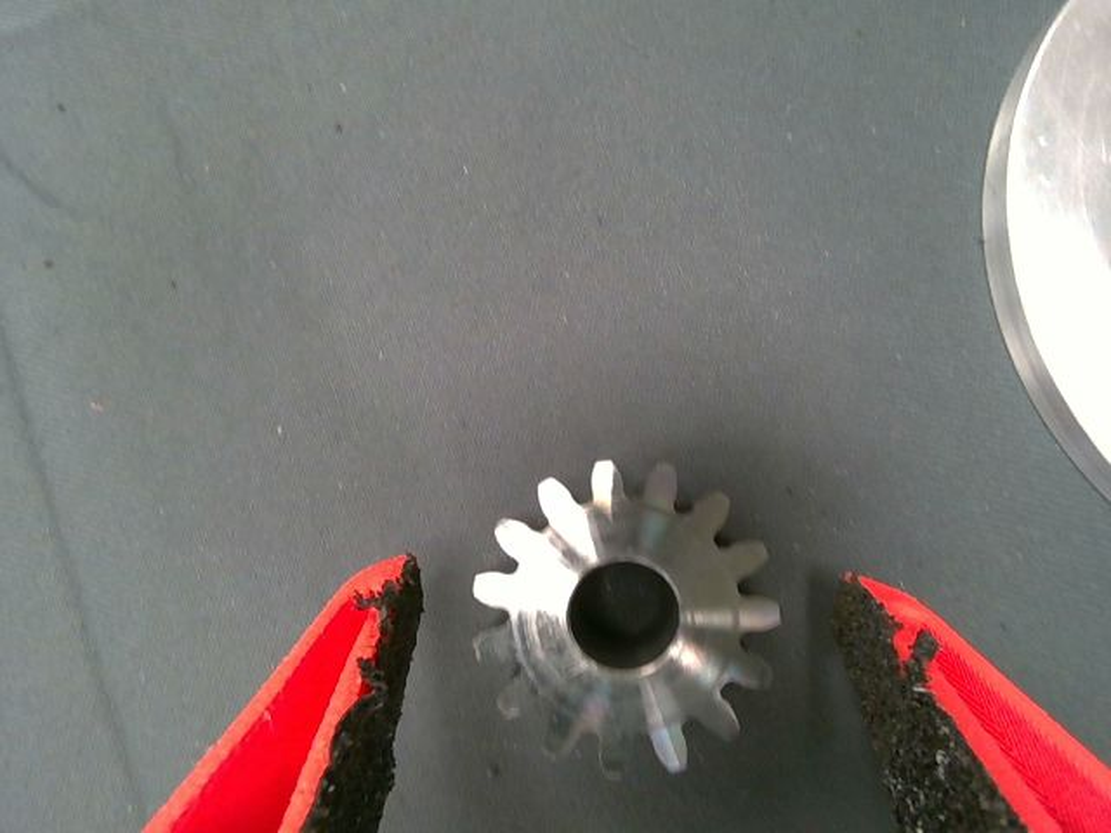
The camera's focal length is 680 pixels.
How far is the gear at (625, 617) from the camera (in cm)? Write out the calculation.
True size ≈ 3.9 cm
Endpoints: (509, 617), (778, 617)
Size in the image = 778 - 509 = 269 px
Depth = focal length × true size / size in the image = 680 × 3.9 / 269 = 9.9 cm
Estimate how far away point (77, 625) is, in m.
0.118
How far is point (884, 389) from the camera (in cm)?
11.8
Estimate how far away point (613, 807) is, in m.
0.112
